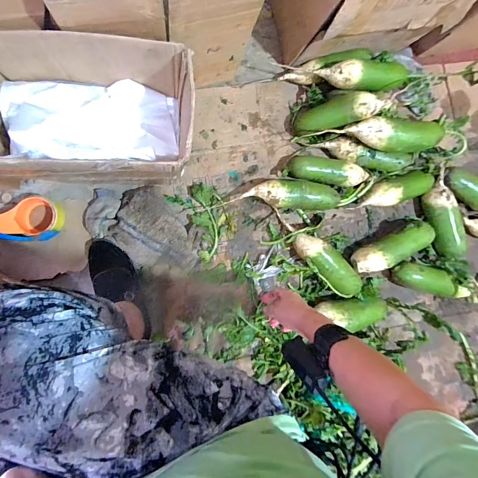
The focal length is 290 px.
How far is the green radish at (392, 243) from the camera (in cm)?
69.9
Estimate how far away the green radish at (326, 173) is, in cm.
69.6
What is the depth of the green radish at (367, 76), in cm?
67.6
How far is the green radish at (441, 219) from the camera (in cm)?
71.2
